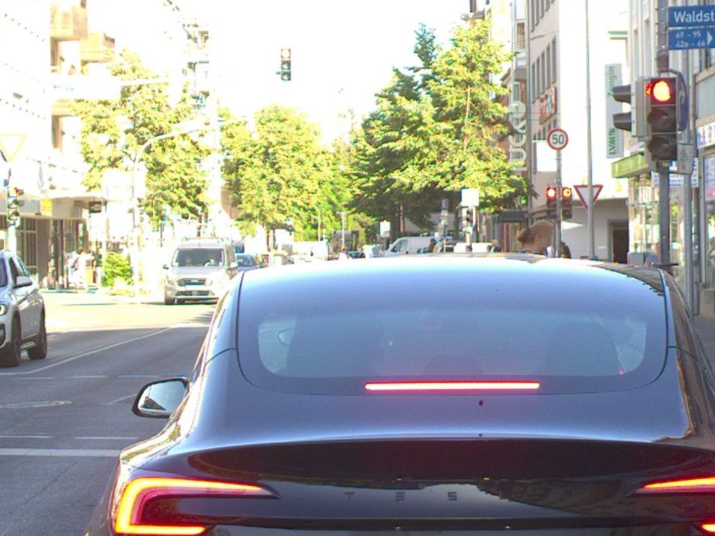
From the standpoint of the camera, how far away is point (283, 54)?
64632mm

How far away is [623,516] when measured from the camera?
219 inches

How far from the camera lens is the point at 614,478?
587 centimetres

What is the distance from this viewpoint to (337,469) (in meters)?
5.74

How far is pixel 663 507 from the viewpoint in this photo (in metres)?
5.65

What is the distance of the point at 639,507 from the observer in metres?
5.52
